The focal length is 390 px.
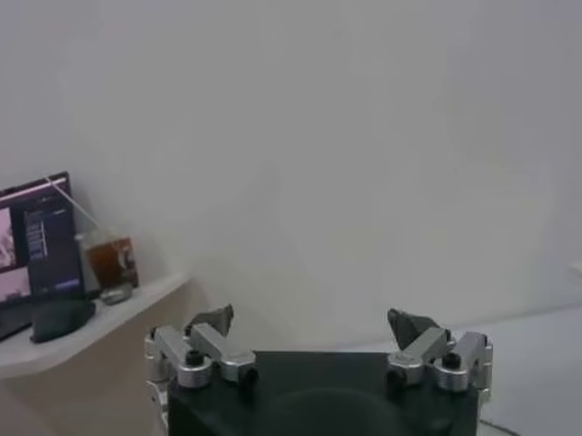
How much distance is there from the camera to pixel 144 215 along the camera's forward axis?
2.588 feet

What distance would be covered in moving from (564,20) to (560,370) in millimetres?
505

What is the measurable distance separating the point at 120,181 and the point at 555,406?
2.591 feet

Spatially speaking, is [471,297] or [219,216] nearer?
[471,297]

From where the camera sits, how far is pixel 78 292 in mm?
765

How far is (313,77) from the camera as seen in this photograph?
67.8 cm

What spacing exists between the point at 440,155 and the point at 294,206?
0.26 metres

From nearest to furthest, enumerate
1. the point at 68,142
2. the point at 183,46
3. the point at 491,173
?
1. the point at 491,173
2. the point at 183,46
3. the point at 68,142

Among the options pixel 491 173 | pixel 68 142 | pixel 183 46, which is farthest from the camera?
pixel 68 142

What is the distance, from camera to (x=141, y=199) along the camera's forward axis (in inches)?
30.95

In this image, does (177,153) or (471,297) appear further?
(177,153)

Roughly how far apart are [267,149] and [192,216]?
0.649 feet

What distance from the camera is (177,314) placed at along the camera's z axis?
0.80m

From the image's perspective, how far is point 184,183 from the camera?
759 millimetres

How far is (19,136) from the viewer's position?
0.84m

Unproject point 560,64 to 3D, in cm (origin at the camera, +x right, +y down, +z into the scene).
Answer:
(41.3, -23.5, 58.7)

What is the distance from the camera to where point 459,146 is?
0.63 metres

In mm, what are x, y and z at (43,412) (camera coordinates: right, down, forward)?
(-589, 463, 924)

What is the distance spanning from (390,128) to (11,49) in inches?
31.18

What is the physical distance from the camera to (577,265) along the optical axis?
1.028ft

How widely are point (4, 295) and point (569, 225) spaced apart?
1075 millimetres

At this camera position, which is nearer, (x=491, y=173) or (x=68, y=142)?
(x=491, y=173)

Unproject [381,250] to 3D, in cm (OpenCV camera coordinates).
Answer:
(15.8, 5.7, 68.2)
